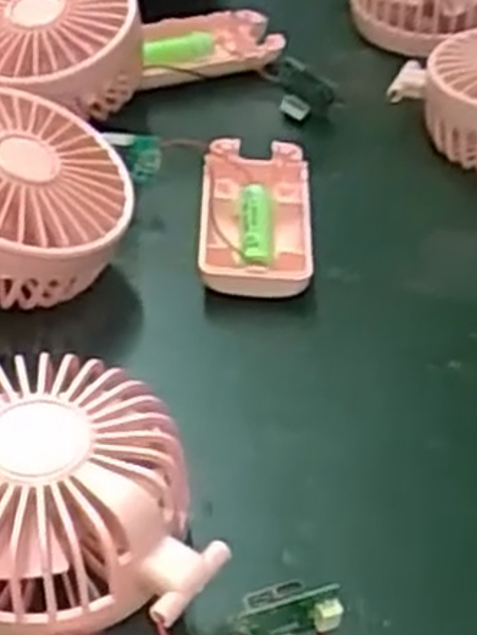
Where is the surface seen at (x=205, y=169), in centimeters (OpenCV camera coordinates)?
(-1.4, -6.4, 46.2)

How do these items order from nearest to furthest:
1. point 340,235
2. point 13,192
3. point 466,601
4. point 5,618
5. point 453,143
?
1. point 5,618
2. point 466,601
3. point 13,192
4. point 340,235
5. point 453,143

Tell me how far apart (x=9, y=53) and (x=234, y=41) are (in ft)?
0.415

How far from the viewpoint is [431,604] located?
13.15 inches

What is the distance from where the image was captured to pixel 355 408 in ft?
1.278

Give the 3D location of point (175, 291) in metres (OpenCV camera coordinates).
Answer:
(-0.026, -0.010, 0.437)

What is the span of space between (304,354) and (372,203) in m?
0.103

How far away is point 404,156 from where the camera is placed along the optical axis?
515 millimetres

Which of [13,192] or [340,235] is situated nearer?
[13,192]

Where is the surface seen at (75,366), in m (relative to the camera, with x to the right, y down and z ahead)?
(-0.052, 0.016, 0.338)

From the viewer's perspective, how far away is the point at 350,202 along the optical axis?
48.7 centimetres

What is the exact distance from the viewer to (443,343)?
41.7 centimetres

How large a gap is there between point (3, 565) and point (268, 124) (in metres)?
0.301

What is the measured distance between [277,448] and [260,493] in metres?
0.021

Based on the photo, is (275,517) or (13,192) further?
(13,192)

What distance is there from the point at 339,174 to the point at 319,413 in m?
0.155

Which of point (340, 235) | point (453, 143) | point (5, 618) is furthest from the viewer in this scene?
point (453, 143)

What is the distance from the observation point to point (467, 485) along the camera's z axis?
1.212ft

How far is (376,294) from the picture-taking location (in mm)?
436

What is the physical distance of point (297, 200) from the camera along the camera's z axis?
1.531 feet

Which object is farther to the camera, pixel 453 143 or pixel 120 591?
pixel 453 143

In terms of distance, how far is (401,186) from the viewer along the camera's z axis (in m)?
0.495

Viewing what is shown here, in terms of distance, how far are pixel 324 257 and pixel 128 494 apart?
0.177m
